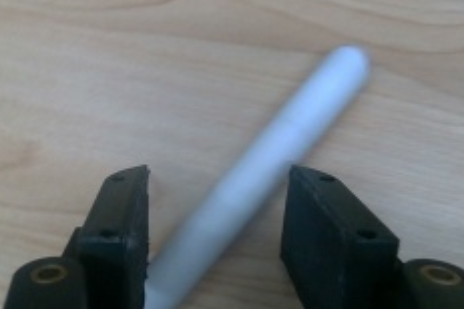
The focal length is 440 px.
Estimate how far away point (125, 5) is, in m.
0.143
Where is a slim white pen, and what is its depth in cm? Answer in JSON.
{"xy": [272, 155], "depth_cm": 11.0}
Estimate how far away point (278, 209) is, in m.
0.117
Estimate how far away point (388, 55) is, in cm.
12.4
